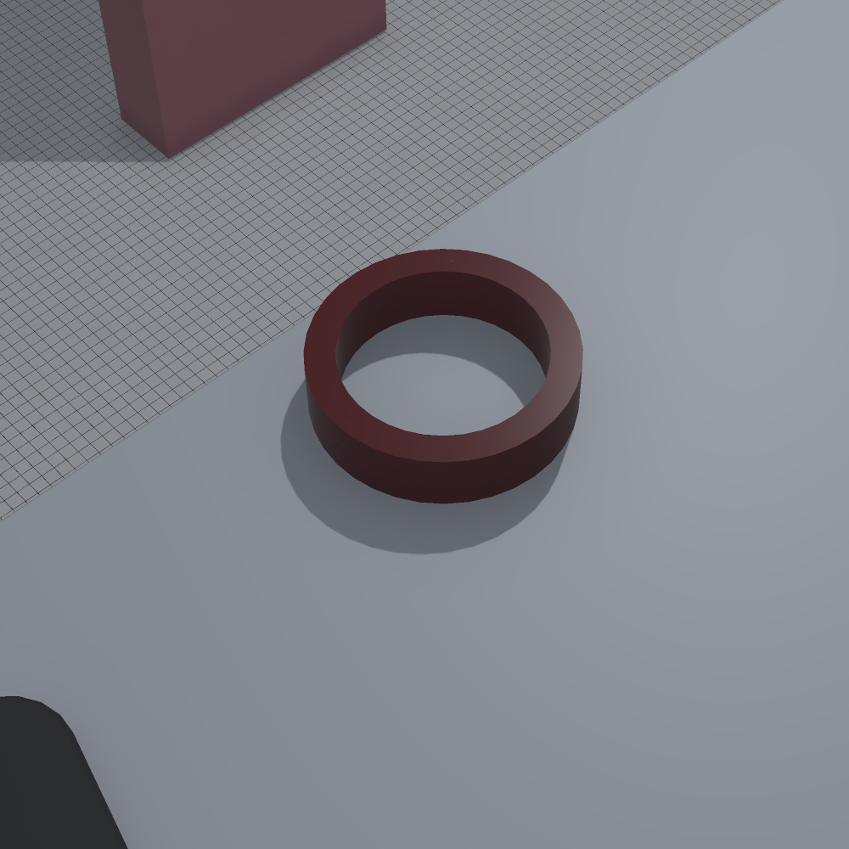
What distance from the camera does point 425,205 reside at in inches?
62.39

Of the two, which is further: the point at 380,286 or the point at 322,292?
the point at 322,292

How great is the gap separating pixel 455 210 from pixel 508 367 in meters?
0.933

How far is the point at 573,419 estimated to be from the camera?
63.8 cm

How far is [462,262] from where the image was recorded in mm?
661

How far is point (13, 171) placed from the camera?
1.619 m

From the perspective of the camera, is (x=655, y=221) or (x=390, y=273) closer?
(x=390, y=273)

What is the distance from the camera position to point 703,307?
67.8 cm

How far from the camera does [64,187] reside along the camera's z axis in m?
1.605

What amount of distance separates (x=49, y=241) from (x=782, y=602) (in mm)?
1086

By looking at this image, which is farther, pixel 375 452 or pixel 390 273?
pixel 390 273

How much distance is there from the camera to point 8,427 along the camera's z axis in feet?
4.718

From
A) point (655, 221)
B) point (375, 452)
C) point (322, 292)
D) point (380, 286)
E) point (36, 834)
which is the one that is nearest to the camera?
point (36, 834)

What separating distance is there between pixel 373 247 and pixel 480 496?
950mm

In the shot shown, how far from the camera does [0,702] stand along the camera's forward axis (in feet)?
1.860

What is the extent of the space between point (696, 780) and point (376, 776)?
9.9 centimetres

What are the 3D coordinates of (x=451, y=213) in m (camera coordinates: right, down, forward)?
(0.023, -0.185, 1.578)

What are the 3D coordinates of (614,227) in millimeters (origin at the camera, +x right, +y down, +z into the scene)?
(74, -77, 705)

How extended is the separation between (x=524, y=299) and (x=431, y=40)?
1.119 m

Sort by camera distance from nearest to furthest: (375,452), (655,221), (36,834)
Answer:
(36,834), (375,452), (655,221)

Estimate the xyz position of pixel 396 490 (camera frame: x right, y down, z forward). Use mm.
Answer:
(-10, 23, 623)

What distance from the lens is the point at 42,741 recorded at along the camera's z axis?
558mm
